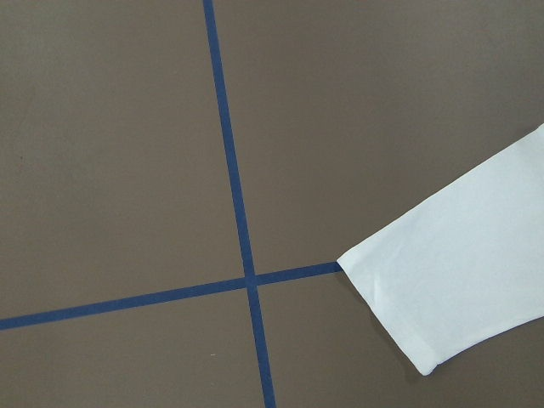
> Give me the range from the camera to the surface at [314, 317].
About 369mm.
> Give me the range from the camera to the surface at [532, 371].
About 358mm.
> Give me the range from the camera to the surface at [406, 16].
About 408mm.
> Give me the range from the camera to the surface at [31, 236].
About 385mm.
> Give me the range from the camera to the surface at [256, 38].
About 408mm.
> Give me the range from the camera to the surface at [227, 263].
About 378mm.
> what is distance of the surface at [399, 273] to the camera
About 373mm.
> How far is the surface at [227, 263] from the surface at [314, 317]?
About 96mm.
